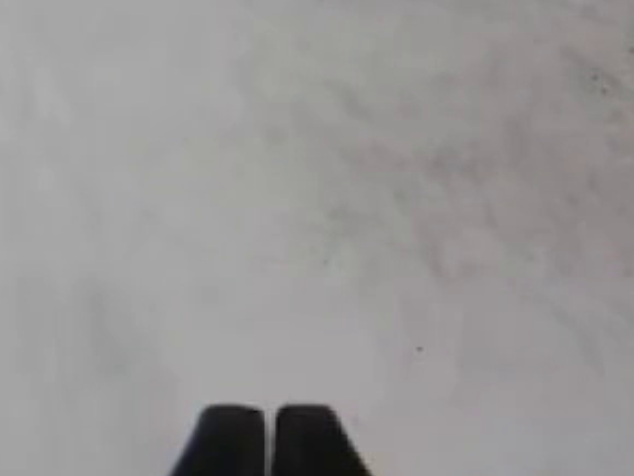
Input: Depth to the spot at (73, 459), please.
(a) 11.9 cm
(b) 23.1 cm
Output: (b)
Input: Give me the range from the camera to the spot at (302, 370).
(a) 12.7 cm
(b) 26.0 cm
Output: (b)
Input: Camera-to-spot at (75, 260) range?
(a) 26.5 cm
(b) 46.4 cm
(c) 8.6 cm
(d) 15.1 cm
Output: (a)
Input: Give me the range from the camera to the spot at (519, 110).
(a) 71.2 cm
(b) 146.9 cm
(c) 34.5 cm
Output: (c)
